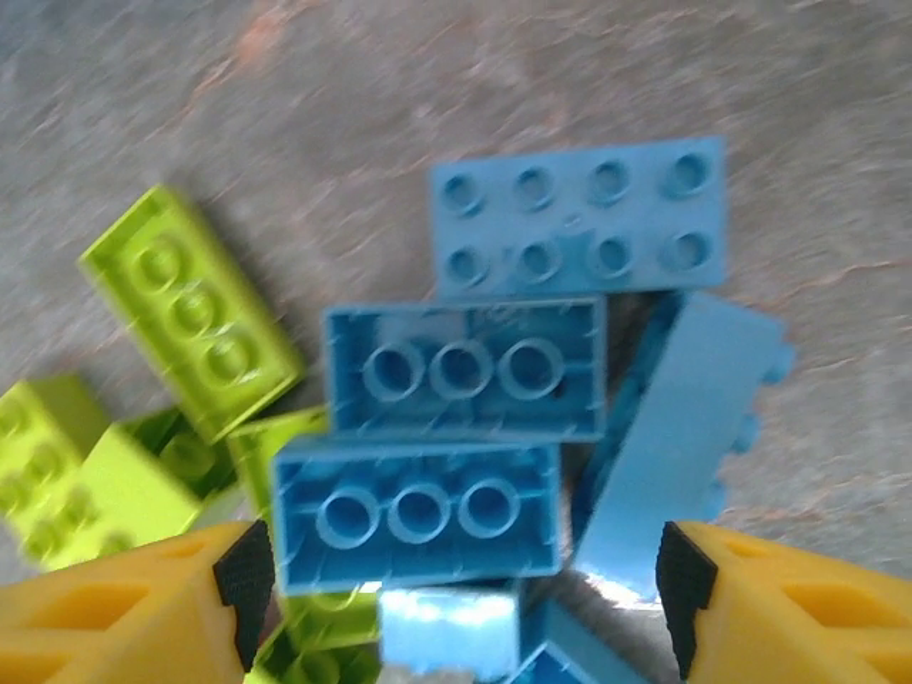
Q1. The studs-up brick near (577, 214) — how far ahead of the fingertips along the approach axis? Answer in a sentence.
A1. In the pointing direction, the distance still to close between the jaws and the studs-up brick near (577, 214) is 5.3 cm.

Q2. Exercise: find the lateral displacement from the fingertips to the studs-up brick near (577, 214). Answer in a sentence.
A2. The lateral shift required before the jaws line up with the studs-up brick near (577, 214) is 2.5 cm right.

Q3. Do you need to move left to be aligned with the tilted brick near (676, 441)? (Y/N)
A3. N

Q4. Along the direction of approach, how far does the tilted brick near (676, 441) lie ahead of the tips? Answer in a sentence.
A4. Depth-wise, along the approach, the tilted brick near (676, 441) lies in front of the fingers by 2.3 cm.

